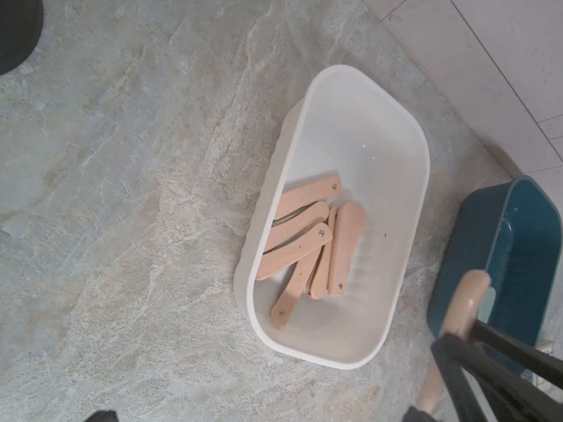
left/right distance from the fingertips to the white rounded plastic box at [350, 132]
Right: 10.0 centimeters.
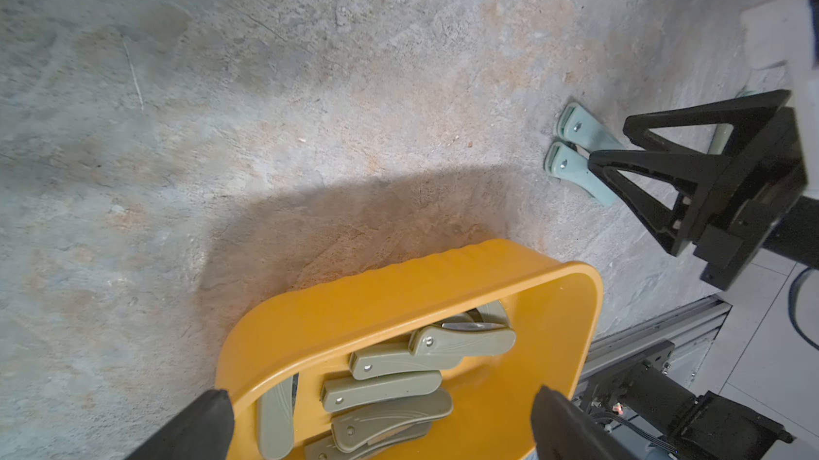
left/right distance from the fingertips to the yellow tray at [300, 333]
Left: 3.5 centimeters.
